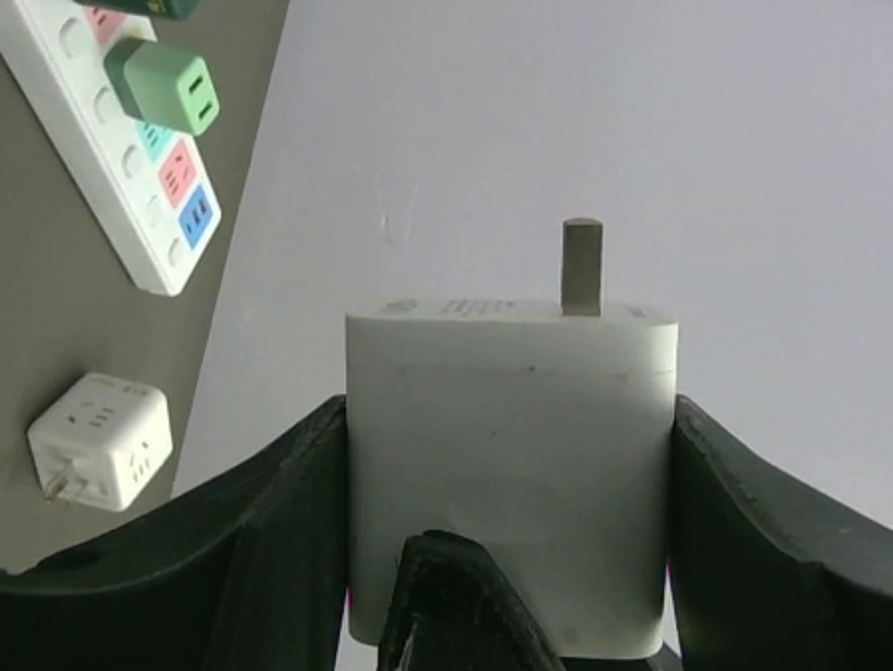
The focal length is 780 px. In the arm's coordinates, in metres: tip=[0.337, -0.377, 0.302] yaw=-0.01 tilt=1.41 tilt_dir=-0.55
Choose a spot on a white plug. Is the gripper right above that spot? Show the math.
White plug: at (100, 445)
Going straight down, the gripper lands: left of the image
Gap right in the image ≈ -0.050 m (measured in the arm's xy plane; from this camera angle, the point appears right of the landing spot)
Gap up in the image ≈ -0.293 m
Image right, in the arm's axes = (cos(yaw), sin(yaw)) = (cos(-0.01), sin(-0.01)) = (1.000, -0.010)
Image up, in the arm's axes = (-sin(yaw), cos(yaw)) = (0.010, 1.000)
Move = gap right × image right + gap up × image up = -0.050 × (1.000, -0.010) + (-0.293) × (0.010, 1.000) = (-0.053, -0.292) m
New position = tip + move = (0.337, -0.377) + (-0.053, -0.292) = (0.284, -0.669) m
Distance to move = √((-0.053)² + (-0.292)²) = 0.297 m
Lined up (within 0.02 m)? 0.297 ≥ 0.02, so no
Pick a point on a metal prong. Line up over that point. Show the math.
Metal prong: at (581, 235)
Going straight down, the gripper lands: left of the image
Gap right in the image ≈ 0.031 m
Gap up in the image ≈ 0.020 m
Image right, in the arm's axes = (cos(yaw), sin(yaw)) = (cos(-0.01), sin(-0.01)) = (1.000, -0.010)
Image up, in the arm's axes = (-sin(yaw), cos(yaw)) = (0.010, 1.000)
Move = gap right × image right + gap up × image up = 0.031 × (1.000, -0.010) + 0.020 × (0.010, 1.000) = (0.031, 0.020) m
New position = tip + move = (0.337, -0.377) + (0.031, 0.020) = (0.368, -0.357) m
Distance to move = √(0.031² + 0.020²) = 0.037 m
Lined up already (within 0.02 m)? 0.037 ≥ 0.02, so no
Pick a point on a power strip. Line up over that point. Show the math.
Power strip: at (140, 176)
Going straight down, the gripper lands: left of the image
Gap right in the image ≈ 0.105 m
Gap up in the image ≈ -0.278 m
Image right, in the arm's axes = (cos(yaw), sin(yaw)) = (cos(-0.01), sin(-0.01)) = (1.000, -0.010)
Image up, in the arm's axes = (-sin(yaw), cos(yaw)) = (0.010, 1.000)
Move = gap right × image right + gap up × image up = 0.105 × (1.000, -0.010) + (-0.278) × (0.010, 1.000) = (0.102, -0.279) m
New position = tip + move = (0.337, -0.377) + (0.102, -0.279) = (0.439, -0.656) m
Distance to move = √(0.102² + (-0.279)²) = 0.297 m
Lined up already (within 0.02 m)? 0.297 ≥ 0.02, so no
